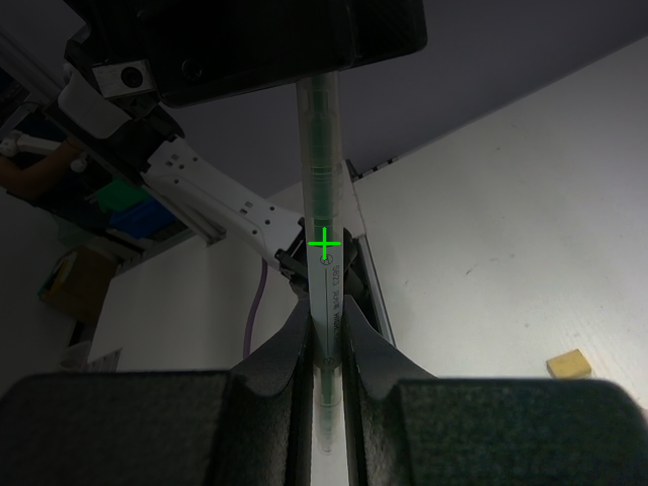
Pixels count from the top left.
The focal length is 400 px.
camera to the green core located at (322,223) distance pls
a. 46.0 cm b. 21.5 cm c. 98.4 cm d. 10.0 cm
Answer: d.
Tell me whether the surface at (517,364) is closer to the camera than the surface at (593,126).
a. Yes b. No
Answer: a.
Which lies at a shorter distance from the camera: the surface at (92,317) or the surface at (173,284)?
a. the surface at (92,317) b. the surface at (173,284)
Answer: b.
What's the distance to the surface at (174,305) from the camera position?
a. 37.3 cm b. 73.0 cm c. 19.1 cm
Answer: b.
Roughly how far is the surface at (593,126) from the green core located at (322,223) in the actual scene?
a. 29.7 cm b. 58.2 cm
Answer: b.
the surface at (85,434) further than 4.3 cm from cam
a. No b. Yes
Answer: a.
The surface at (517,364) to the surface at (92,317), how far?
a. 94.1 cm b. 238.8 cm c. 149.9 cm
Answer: b.
